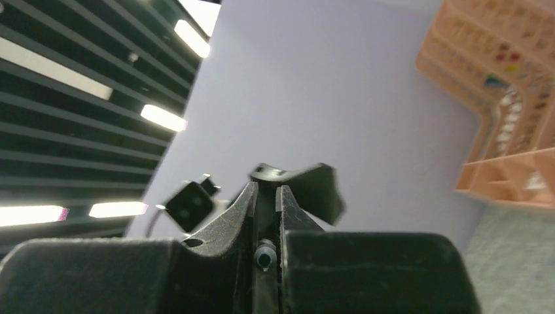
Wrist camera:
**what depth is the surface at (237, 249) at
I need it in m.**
0.075 metres

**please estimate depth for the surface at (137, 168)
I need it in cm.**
253.4 centimetres

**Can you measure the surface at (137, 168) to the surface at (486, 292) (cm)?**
263.0 centimetres

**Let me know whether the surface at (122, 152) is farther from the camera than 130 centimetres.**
yes

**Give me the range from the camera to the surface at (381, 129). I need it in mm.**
734 millimetres

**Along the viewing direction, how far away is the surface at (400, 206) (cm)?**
71.2 centimetres

